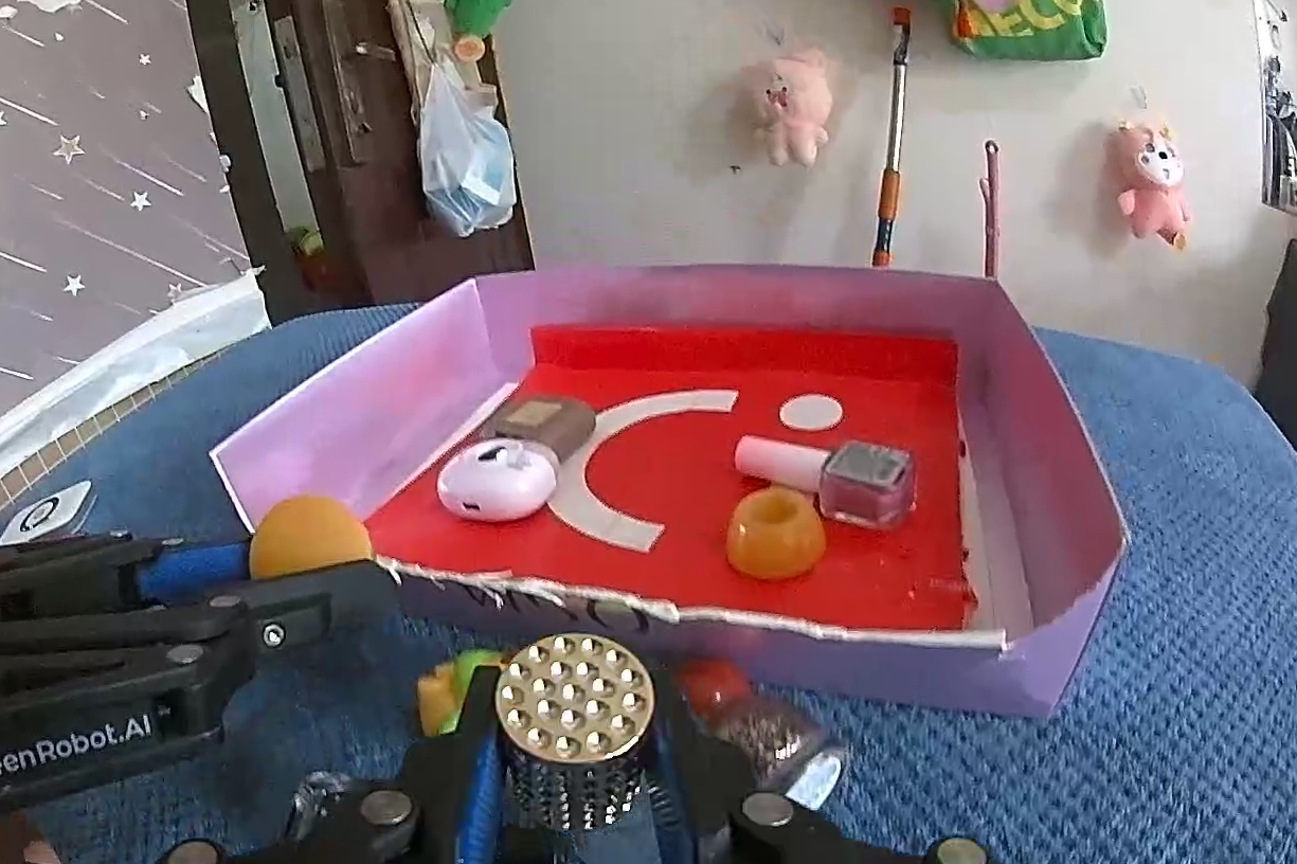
Input: Which way would you flick the studded gold cylinder at (573,702), right or left from the camera's view, to widen its gap to the nail polish bottle at (862,482)?
Output: left
Input: Sliding a ruler held flat across the picture from its top edge downward, which of the nail polish bottle at (862,482) or the studded gold cylinder at (573,702) does the ruler reach first?
Output: the nail polish bottle
Input: If I tell someone to run a cable straight from the camera to one object, which needs more cable, the nail polish bottle at (862,482) or the studded gold cylinder at (573,702)?
Output: the nail polish bottle
Input: If the lens is focused on the nail polish bottle at (862,482), should I tell the photographer to turn the focus farther or nearer to sharpen the studded gold cylinder at (573,702)?
Output: nearer
Input: An arrow drawn on the photo from the studded gold cylinder at (573,702) to the nail polish bottle at (862,482) points which way horizontally, right or left?
Output: right
